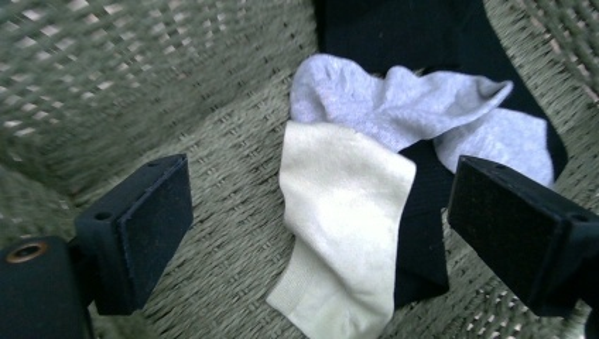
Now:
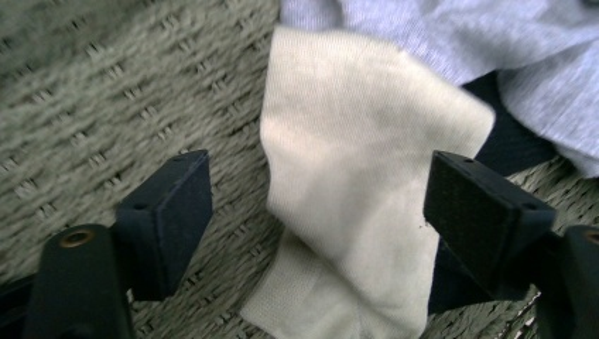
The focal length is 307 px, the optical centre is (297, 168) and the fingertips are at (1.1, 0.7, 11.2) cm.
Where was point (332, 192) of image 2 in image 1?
[323, 215]
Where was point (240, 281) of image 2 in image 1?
[266, 280]
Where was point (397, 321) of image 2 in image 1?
[372, 305]
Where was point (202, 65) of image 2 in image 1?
[244, 142]
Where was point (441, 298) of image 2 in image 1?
[405, 292]
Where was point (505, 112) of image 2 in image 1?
[440, 164]
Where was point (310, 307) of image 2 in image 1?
[313, 296]
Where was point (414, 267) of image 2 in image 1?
[380, 266]
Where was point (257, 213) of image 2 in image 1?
[277, 234]
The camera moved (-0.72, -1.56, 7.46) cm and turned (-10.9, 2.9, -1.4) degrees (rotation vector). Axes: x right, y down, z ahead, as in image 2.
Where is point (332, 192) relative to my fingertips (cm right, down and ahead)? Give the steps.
In image 1: (323, 215)
Lens distortion: small
With the camera's turn undone = (323, 215) rotated by (10.9, -2.9, 1.4) degrees = (307, 157)
Shift in y = 157 - 192 = -35 px
Pixels from centre = 157 - 168 = -11 px
Depth = (focal length * move down - pixels from centre * move ahead) / shift = (307 * (-1.56) - (-11) * 7.46) / (-35) = (-478.92 - (-82.06)) / (-35) = -396.86 / (-35) = 11.3 cm
Right of the camera = (x - centre x) * depth / focal length = (332 - 297) * 11.3 / 307 = 1.3 cm
Down from the camera = (y - centre y) * depth / focal length = (192 - 168) * 11.3 / 307 = 0.9 cm
Offset = (right, down, depth) - fingertips = (1.3, 0.9, 11.3) - (1.1, 0.7, 11.2) = (0.2, 0.2, 0.1) cm
Would the fingertips close on that exact spot? yes
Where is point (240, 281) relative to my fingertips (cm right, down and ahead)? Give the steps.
In image 1: (266, 280)
Lens distortion: small
With the camera's turn undone = (266, 280) rotated by (10.9, -2.9, 1.4) degrees = (250, 217)
Shift in y = 217 - 281 = -64 px
Pixels from centre = 217 - 168 = 49 px
Depth = (focal length * move down - pixels from centre * move ahead) / shift = (307 * (-1.56) - 49 * 7.46) / (-64) = (-478.92 - 365.54) / (-64) = -844.46 / (-64) = 13.2 cm
Right of the camera = (x - centre x) * depth / focal length = (240 - 297) * 13.2 / 307 = -2.5 cm
Down from the camera = (y - centre y) * depth / focal length = (281 - 168) * 13.2 / 307 = 4.9 cm
Offset = (right, down, depth) - fingertips = (-2.5, 4.9, 13.2) - (1.1, 0.7, 11.2) = (-3.6, 4.2, 2.0) cm
Would the fingertips close on that exact spot? no
